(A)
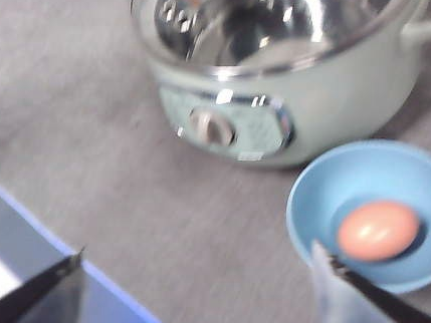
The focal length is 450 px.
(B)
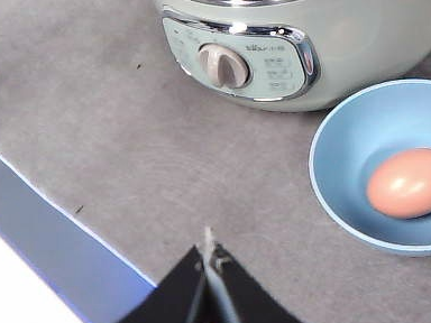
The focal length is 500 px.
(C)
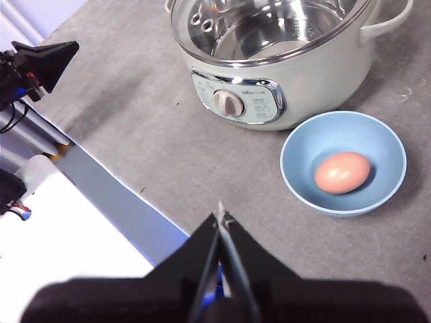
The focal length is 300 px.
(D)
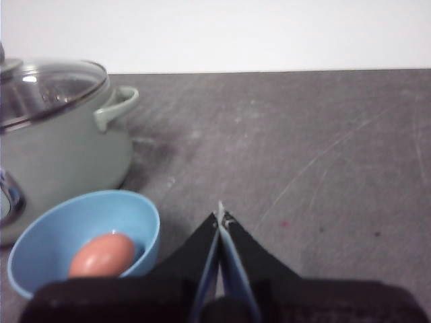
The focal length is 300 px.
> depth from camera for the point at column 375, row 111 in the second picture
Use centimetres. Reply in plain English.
35.4 cm.
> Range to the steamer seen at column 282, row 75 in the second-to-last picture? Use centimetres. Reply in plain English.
Roughly 30.4 cm from the viewpoint.
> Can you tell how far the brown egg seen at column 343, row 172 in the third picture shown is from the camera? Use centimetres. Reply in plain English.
32.6 cm.
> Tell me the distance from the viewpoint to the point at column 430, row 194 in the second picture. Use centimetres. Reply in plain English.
Looks like 32.5 cm.
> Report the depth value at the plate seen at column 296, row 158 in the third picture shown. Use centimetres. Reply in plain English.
35.5 cm or so.
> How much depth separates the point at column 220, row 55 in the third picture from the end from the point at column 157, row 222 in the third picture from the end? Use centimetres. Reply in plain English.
by 7.9 cm
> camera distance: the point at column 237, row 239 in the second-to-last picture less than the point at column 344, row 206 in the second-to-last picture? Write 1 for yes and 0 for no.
1
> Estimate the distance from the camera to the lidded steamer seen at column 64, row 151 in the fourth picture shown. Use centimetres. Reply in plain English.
The camera is 29.1 cm from the lidded steamer seen at column 64, row 151 in the fourth picture shown.
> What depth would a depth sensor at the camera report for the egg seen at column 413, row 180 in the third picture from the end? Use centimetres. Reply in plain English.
Roughly 32.8 cm from the viewpoint.
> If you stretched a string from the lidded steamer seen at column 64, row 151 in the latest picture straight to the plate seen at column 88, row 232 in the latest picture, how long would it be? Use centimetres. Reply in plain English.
Best guess: 8.3 cm.
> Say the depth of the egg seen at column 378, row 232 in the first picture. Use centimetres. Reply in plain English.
Its depth is about 33.3 cm.
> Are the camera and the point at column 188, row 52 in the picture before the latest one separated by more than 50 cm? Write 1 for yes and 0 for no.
0
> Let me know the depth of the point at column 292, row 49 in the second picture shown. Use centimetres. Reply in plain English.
I'd estimate 31.3 cm.
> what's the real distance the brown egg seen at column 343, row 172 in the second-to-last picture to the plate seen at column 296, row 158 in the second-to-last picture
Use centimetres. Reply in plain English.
Roughly 5.4 cm.
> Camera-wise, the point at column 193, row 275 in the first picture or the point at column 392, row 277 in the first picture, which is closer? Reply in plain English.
The point at column 392, row 277 in the first picture is in front.
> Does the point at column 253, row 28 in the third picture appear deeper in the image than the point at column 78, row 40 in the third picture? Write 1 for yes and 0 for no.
0
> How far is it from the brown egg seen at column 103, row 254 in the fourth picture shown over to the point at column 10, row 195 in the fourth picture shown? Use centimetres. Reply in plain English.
Roughly 9.7 cm.
